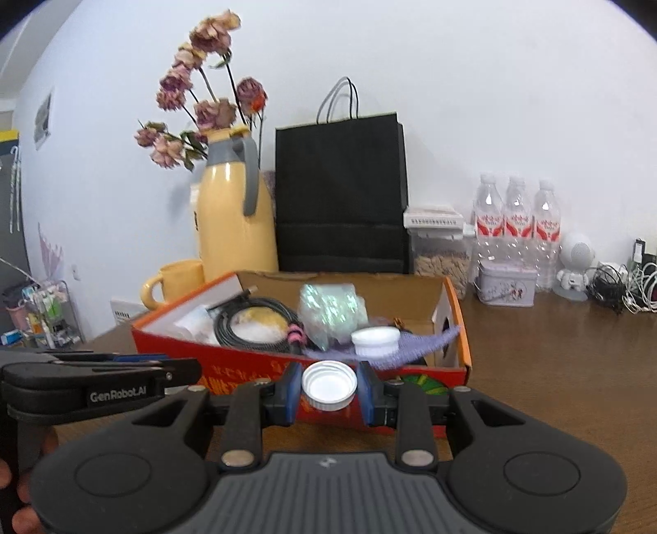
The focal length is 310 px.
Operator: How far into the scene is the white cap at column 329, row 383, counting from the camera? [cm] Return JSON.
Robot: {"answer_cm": 12.3}
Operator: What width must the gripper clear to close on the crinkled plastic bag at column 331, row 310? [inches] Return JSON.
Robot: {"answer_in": 2.5}
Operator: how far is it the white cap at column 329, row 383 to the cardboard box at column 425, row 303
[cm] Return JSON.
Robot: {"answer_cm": 31.6}
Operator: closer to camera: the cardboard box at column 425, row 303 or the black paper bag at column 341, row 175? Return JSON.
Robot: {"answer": "cardboard box"}
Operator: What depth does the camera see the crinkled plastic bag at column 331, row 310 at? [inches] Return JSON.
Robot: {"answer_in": 10.5}
